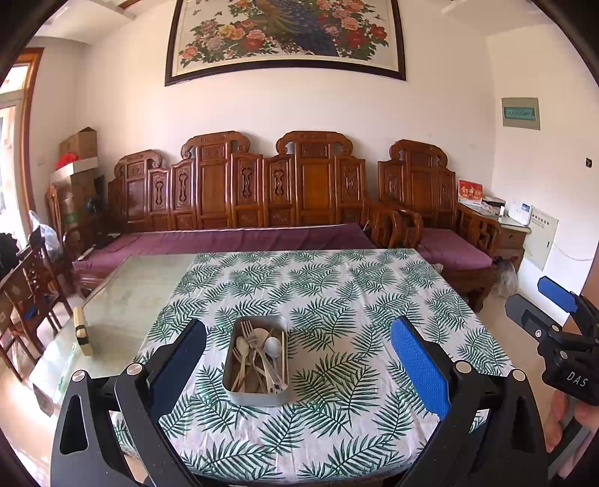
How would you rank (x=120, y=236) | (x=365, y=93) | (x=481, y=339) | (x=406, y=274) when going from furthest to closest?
(x=120, y=236) > (x=365, y=93) > (x=406, y=274) > (x=481, y=339)

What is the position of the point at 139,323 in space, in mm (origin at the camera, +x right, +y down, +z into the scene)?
(-469, 200, 536)

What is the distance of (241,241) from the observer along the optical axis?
1.329m

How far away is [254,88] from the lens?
1279 mm

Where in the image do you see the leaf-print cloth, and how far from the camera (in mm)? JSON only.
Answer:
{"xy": [337, 300], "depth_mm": 663}

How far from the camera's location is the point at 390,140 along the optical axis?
1.447 metres

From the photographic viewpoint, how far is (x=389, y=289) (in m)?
0.705

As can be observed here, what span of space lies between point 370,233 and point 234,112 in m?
1.249

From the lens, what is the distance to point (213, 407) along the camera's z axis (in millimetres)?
350

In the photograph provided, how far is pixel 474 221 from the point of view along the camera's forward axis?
1.277m

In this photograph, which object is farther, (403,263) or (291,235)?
(291,235)

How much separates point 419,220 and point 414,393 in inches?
34.30

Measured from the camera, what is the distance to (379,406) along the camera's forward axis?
0.354 metres

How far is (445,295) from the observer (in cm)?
65.9

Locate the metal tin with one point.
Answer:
(257, 390)

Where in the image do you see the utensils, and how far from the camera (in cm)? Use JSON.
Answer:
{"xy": [258, 356], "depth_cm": 46.3}

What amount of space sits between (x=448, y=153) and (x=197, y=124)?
6.432 ft

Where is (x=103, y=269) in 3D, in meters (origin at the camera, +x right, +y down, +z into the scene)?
(-1.184, 0.090, 1.018)

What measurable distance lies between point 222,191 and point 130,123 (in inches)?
43.40
